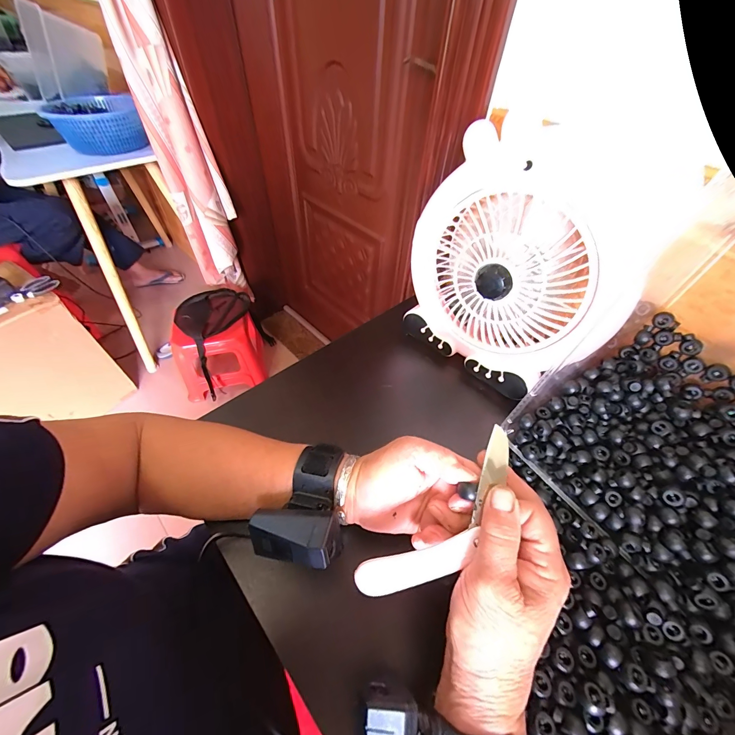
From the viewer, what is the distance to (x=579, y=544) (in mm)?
301

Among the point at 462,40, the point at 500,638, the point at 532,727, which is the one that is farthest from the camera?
the point at 462,40

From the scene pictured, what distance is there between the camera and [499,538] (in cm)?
20.2

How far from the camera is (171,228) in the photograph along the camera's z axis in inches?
87.59

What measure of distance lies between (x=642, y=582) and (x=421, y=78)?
0.808 m

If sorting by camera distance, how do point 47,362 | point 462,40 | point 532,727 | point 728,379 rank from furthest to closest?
point 47,362 > point 462,40 > point 728,379 > point 532,727

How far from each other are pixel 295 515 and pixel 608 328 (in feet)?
1.133

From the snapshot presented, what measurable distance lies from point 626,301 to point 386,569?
32.3 centimetres

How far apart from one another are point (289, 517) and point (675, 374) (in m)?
0.411

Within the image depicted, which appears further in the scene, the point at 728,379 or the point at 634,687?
the point at 728,379

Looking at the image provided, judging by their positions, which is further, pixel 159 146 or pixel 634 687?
pixel 159 146

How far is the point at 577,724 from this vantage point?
0.755ft

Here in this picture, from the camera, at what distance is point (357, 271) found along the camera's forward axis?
42.40 inches

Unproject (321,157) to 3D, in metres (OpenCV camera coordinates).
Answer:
(-0.129, -0.588, 0.901)

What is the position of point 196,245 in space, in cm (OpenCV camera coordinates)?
(-63.6, -45.4, 119.8)

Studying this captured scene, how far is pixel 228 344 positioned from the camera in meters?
1.146

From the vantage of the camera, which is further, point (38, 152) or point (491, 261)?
point (38, 152)

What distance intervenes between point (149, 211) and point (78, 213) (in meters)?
1.330

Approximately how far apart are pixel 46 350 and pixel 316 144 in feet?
3.419

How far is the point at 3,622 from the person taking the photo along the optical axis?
0.481 feet

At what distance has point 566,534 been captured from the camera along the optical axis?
314 millimetres

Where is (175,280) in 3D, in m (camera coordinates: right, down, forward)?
(-1.079, -0.487, 1.803)

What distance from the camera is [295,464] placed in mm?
269
